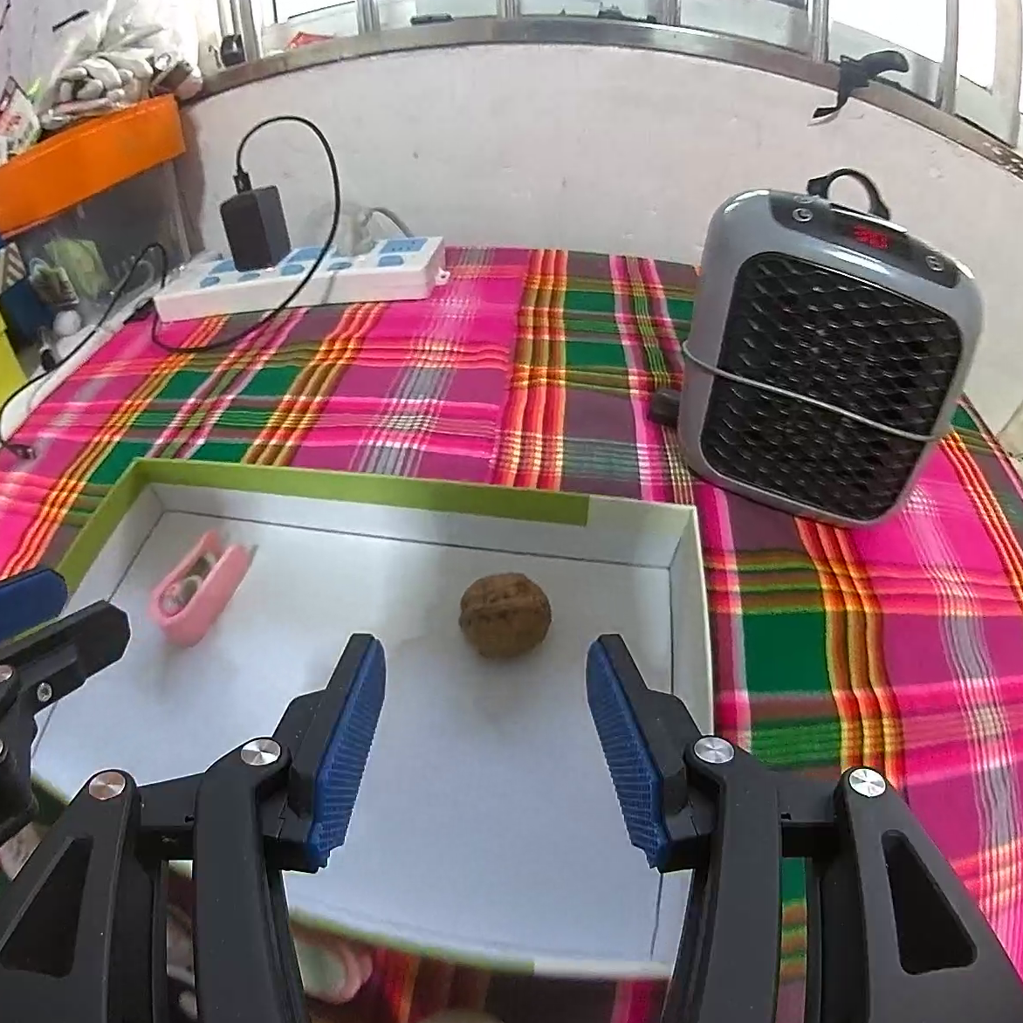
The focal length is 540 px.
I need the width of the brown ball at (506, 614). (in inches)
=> About 1.2 inches
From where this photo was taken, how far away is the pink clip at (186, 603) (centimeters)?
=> About 18.5 centimeters
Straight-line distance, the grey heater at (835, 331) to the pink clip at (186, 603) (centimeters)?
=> About 26.0 centimeters
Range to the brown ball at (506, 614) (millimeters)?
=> About 166 millimeters
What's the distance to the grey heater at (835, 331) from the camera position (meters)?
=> About 0.150 meters
